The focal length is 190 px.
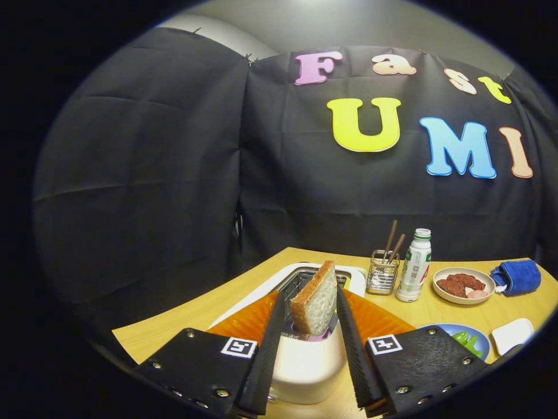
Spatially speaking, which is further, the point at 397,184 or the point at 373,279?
the point at 397,184

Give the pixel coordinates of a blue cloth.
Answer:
(517, 276)

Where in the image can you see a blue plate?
(484,344)

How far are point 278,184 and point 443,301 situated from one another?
780 millimetres

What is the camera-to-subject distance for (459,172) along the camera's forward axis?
0.47 meters

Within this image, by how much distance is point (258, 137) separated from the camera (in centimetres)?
84.5

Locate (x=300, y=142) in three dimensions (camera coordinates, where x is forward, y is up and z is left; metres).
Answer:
(0.762, 0.328, -0.083)

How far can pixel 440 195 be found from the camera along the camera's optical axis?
520 millimetres

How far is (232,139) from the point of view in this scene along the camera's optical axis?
85.5cm

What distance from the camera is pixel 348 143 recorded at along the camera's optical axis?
0.68m

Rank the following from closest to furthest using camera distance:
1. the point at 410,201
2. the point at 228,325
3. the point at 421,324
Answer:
the point at 228,325 → the point at 421,324 → the point at 410,201

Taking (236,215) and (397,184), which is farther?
(236,215)

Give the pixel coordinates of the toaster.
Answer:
[305, 361]

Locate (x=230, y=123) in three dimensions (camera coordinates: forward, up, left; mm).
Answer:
(822, 478, 253)

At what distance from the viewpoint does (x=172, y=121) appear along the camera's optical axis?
1.965 feet

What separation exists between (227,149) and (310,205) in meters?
0.49

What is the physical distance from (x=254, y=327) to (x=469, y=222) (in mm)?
831

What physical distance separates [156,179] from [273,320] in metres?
0.72

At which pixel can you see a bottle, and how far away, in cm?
[415,265], 31.8 cm

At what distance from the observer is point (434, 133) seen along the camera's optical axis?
1.653ft

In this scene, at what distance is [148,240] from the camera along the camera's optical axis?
0.60 meters

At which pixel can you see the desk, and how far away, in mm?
(444, 311), 246 mm
